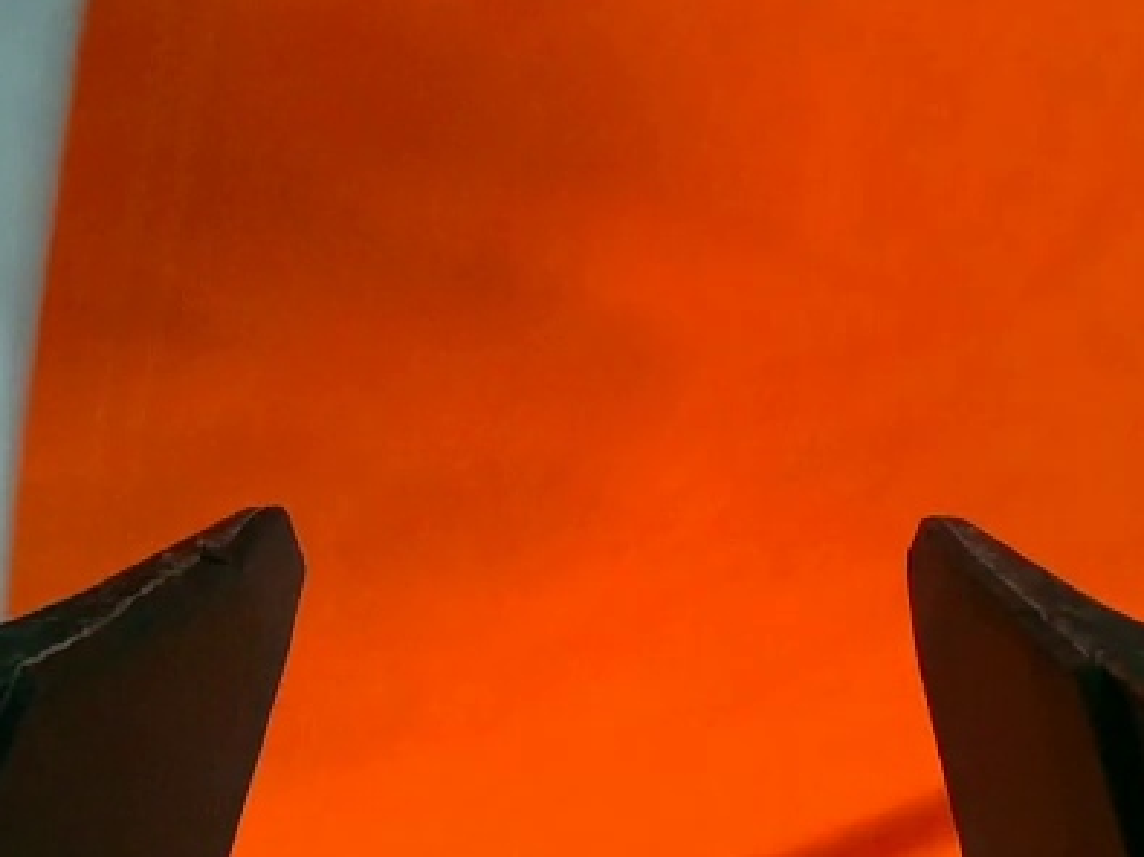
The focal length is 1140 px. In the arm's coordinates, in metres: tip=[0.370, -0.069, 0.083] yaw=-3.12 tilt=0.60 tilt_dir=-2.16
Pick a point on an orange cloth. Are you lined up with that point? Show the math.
Orange cloth: pixel (664, 154)
Where the gripper would land if lowered vertically: (484, 379)
Offset right in the picture ≈ 0.034 m
Offset up in the picture ≈ 0.038 m
Picture right, in the arm's axes = (cos(yaw), sin(yaw)) = (cos(-3.12), sin(-3.12)) = (-1.000, -0.022)
Picture up, in the arm's axes = (-sin(yaw), cos(yaw)) = (0.022, -1.000)
Move = offset right × picture right + offset up × picture up = 0.034 × (-1.000, -0.022) + 0.038 × (0.022, -1.000) = (-0.033, -0.039) m
Goal = tip + move = (0.370, -0.069) + (-0.033, -0.039) = (0.337, -0.108) m
Length of the move = √((-0.033)² + (-0.039)²) = 0.051 m
Lined up (within 0.02 m)? 0.051 ≥ 0.02, so no
